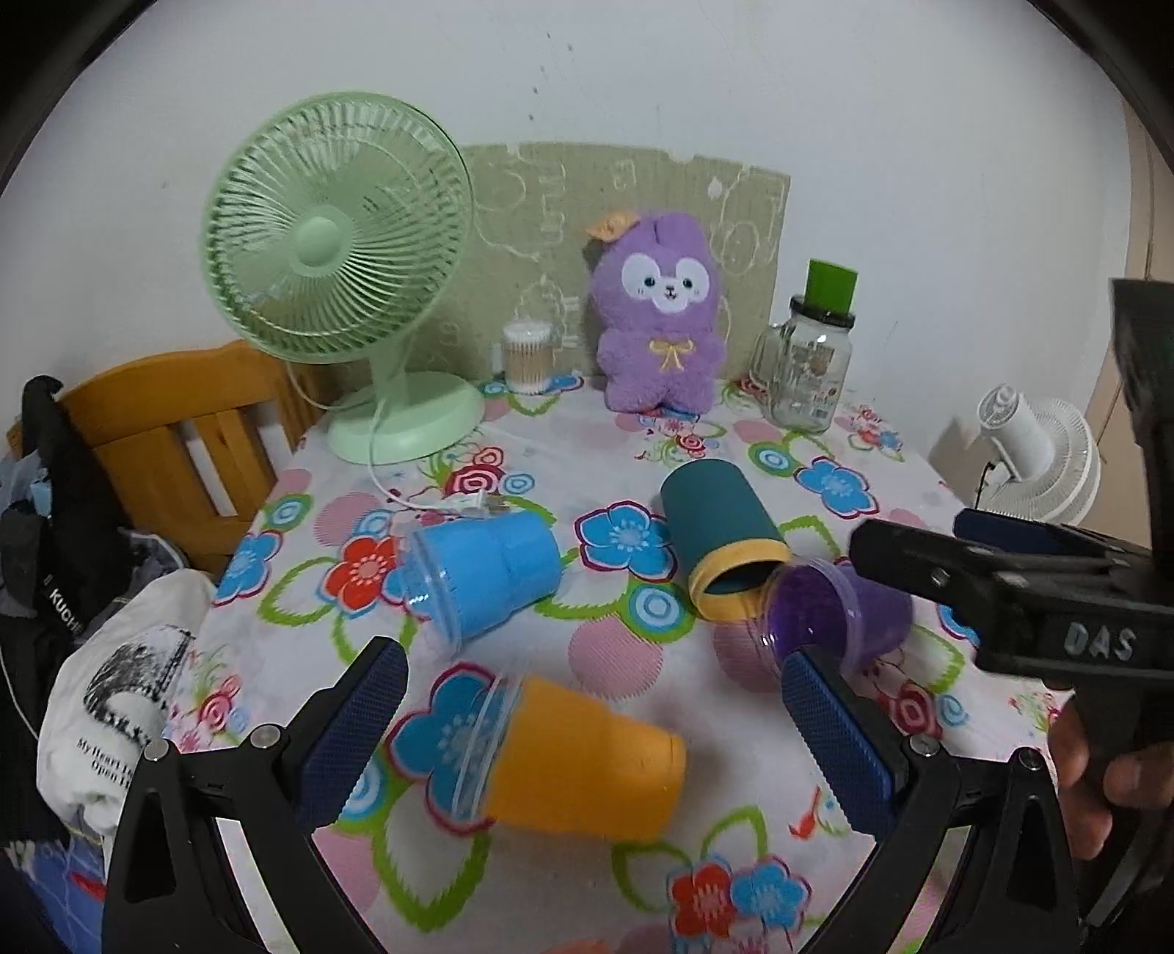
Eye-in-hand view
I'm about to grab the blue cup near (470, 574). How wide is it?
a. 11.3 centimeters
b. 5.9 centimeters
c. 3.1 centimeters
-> b.
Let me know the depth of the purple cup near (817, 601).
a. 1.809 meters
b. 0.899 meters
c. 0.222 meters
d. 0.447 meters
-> c.
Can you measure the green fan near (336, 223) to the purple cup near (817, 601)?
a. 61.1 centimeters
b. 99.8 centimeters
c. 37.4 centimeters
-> c.
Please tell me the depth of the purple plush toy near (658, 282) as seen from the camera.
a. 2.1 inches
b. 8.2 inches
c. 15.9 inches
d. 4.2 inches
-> c.
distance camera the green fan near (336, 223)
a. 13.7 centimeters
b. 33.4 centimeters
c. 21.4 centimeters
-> c.
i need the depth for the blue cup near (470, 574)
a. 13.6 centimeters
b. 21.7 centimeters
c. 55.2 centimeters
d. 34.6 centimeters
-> b.
